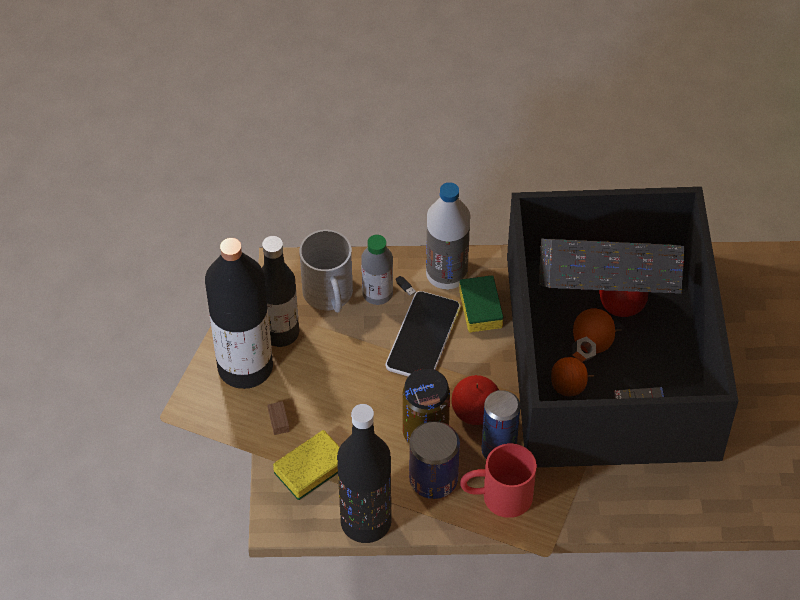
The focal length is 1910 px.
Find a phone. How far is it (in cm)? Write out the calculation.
Location: (423, 333)
Opposite edges: (401, 327), (445, 344)
Size in pixels = √((445 - 401)² + (344 - 327)²) = 47 px
Actual size ≈ 7.6 cm
Distance from the camera = focal length · actual size / size in pixels = 1910 · 7.6 / 47 = 308.9 cm
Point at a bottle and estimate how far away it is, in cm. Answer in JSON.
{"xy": [377, 271], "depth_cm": 300.0}
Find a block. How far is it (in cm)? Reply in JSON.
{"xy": [278, 418], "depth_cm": 292.6}
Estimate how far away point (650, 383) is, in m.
2.98
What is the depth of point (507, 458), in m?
2.84
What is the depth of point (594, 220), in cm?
303.8
